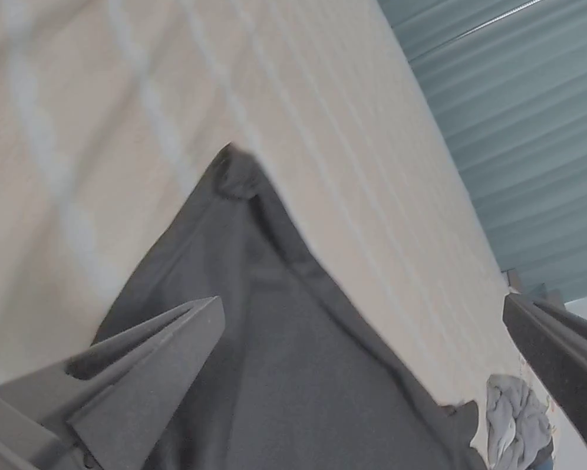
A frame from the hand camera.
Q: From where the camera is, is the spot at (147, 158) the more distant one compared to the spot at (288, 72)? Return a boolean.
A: false
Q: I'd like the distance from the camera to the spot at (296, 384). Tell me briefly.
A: About 0.22 meters from the camera.
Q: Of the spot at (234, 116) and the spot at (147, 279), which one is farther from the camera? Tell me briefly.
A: Looks like the spot at (234, 116).
